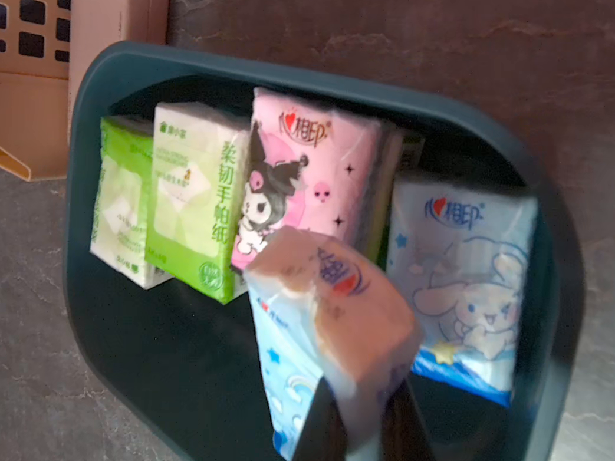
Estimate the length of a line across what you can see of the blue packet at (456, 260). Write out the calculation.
Actual size ≈ 7.0 cm
Edge pixels: (439, 380), (467, 186)
Apparent size = √((467 − 439)² + (380 − 186)²) = 196 px
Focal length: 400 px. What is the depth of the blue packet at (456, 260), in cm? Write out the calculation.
Depth = focal length × actual size ÷ apparent size = 400 × 7.0 ÷ 196 = 14.3 cm
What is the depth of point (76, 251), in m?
0.220
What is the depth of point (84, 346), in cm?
21.3
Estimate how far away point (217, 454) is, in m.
0.175
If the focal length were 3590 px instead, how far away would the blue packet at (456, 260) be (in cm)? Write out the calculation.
Depth = focal length × actual size ÷ apparent size = 3590 × 7.0 ÷ 196 = 128.2 cm
